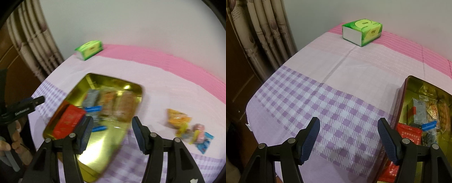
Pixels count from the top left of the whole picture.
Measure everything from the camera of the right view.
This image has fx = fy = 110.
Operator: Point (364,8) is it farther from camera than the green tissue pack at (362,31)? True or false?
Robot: true
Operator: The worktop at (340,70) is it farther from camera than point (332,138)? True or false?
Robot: true
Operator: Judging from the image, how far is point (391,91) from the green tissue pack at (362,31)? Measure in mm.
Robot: 216 millimeters
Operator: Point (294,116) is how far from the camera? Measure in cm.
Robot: 22.5 centimeters
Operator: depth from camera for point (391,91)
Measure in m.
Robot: 0.244 meters
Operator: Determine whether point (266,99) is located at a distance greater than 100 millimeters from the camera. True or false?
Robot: true
